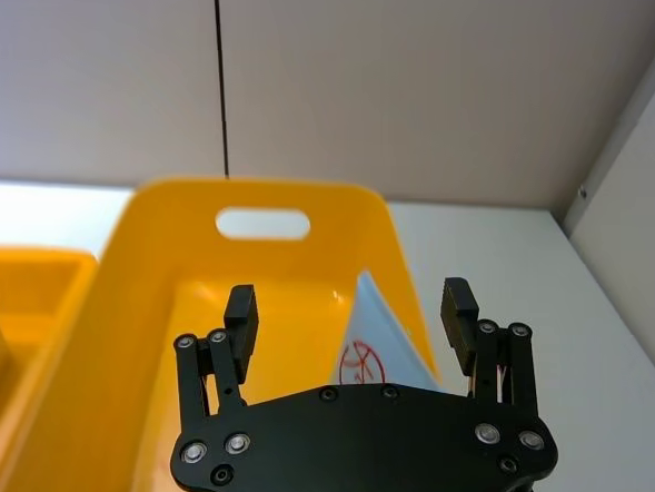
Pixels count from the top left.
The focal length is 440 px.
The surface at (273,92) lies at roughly 16.5 inches from the camera.
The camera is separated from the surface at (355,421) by 4.4 inches.
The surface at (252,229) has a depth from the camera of 18.3 inches.
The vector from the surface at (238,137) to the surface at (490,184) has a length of 10.9 inches.
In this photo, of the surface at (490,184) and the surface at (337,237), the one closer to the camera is the surface at (337,237).
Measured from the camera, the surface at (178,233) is 13.5 inches away.
